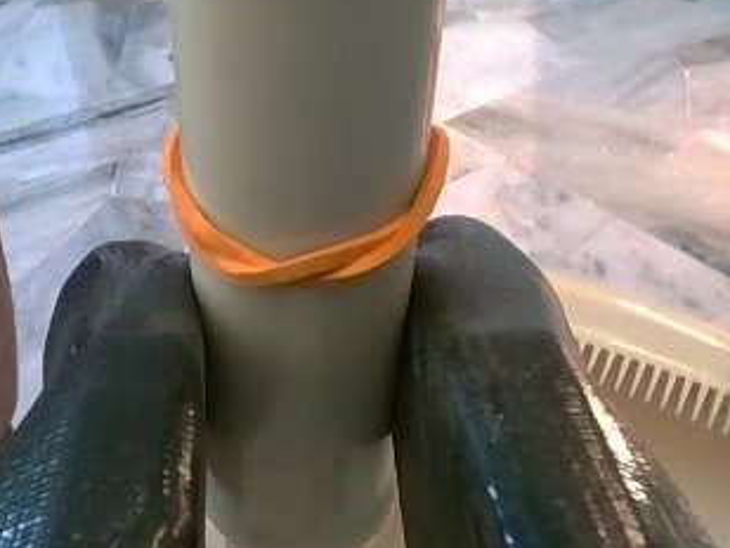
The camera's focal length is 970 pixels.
* **dist the upright broom handle @ <303, 116> to pixel <523, 270>:** 34 mm
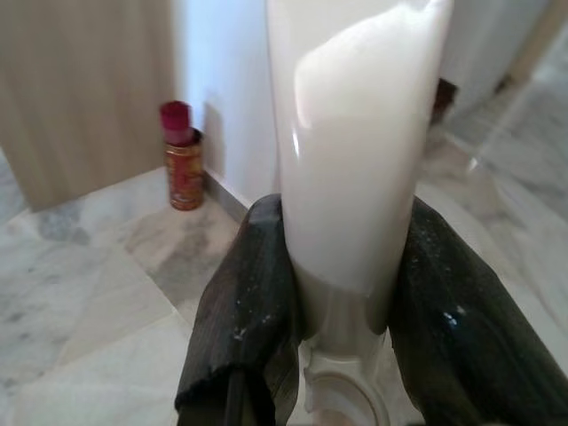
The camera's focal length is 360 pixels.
* **dist pixel <184, 209> to pixel <327, 269>:** 1048 mm
